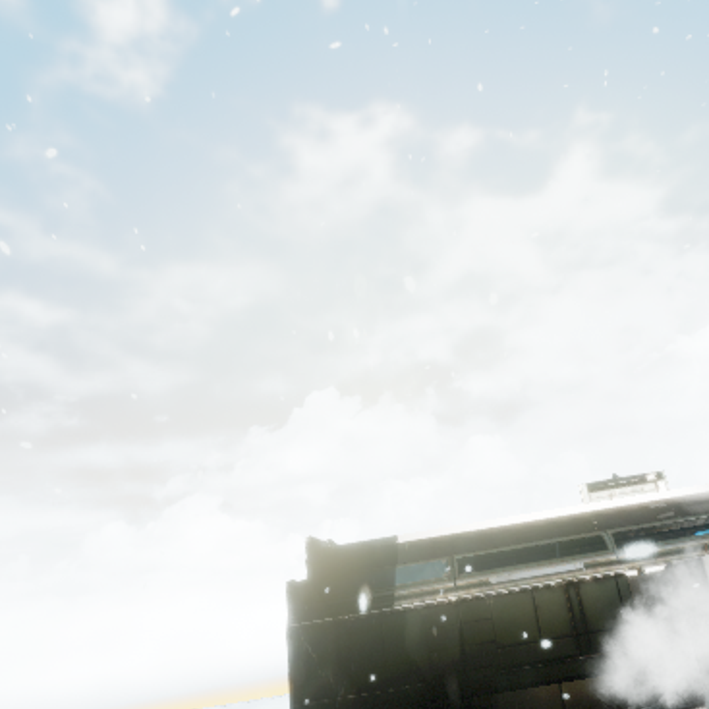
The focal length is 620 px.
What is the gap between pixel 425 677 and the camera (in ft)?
40.5

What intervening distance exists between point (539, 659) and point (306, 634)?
483cm

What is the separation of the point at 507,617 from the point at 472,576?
4.13ft

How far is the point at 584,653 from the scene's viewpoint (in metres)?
11.8

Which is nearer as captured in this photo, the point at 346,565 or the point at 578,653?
the point at 578,653

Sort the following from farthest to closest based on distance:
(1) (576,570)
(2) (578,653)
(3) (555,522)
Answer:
(3) (555,522) → (1) (576,570) → (2) (578,653)

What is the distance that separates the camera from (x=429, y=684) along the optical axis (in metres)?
12.3

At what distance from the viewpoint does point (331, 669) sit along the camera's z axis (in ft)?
42.1

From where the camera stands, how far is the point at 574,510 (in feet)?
51.7

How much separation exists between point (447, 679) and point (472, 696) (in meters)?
0.58

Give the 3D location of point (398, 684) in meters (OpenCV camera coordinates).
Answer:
(1.01, 6.72, 12.42)

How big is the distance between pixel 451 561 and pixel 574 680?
358 cm

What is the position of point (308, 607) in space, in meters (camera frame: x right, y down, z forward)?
(-0.87, 5.66, 13.92)

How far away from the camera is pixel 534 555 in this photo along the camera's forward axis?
1793 centimetres

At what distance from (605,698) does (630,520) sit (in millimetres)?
4528

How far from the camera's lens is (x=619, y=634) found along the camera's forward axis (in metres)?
11.8

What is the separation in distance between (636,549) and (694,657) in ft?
7.57

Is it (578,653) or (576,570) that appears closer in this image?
(578,653)

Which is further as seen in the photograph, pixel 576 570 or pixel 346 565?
pixel 346 565

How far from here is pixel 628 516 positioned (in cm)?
1479

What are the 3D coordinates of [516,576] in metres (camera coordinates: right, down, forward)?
(3.64, 4.94, 13.08)

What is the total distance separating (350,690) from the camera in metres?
12.6

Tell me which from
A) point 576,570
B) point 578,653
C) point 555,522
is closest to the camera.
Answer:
point 578,653
